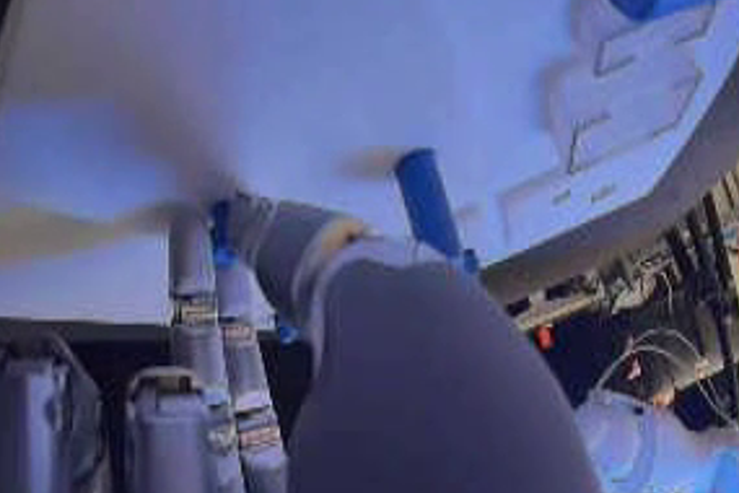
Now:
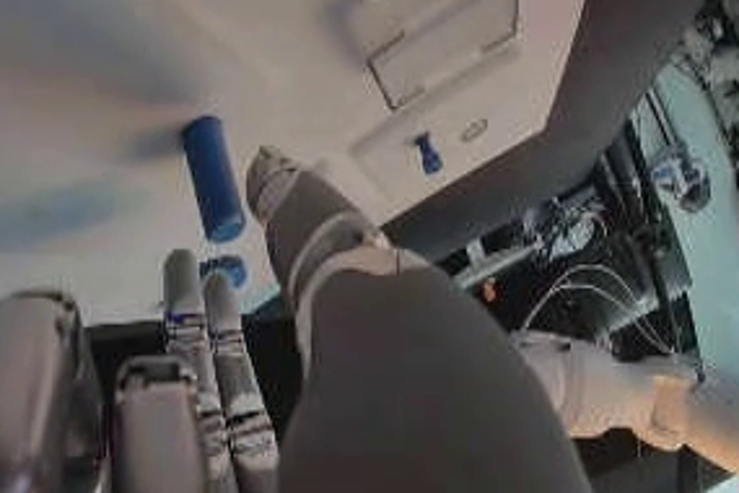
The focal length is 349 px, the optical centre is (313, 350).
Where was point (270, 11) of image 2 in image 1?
[505, 62]
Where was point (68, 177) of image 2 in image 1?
[256, 174]
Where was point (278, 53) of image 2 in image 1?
[493, 101]
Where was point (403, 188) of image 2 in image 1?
[523, 235]
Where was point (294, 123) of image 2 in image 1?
[473, 167]
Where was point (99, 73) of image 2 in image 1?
[340, 72]
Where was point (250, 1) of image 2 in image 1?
[495, 47]
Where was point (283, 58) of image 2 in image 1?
[494, 106]
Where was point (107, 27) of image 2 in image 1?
[371, 26]
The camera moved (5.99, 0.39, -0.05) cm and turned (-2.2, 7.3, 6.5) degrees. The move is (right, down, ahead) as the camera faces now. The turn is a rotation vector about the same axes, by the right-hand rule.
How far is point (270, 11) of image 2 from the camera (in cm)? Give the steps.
Same point in image 1: (505, 62)
Lens distortion: too large to triangulate
Depth ≈ 9.9 cm
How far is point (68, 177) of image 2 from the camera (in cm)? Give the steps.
Same point in image 1: (256, 174)
Lens distortion: too large to triangulate
Depth ≈ 11.8 cm
